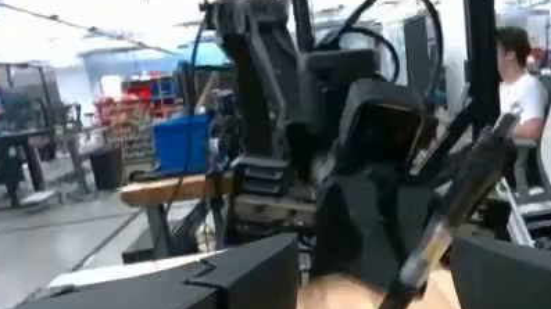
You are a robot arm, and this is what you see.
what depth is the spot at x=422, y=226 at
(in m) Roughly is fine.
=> 0.24 metres
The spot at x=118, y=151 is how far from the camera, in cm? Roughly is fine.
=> 539 centimetres
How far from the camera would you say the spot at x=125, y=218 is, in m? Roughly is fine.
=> 4.39 metres
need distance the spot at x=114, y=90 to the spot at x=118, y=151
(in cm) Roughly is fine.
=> 68 centimetres
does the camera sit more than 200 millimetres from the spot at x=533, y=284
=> no
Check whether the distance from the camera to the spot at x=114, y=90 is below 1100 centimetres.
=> yes
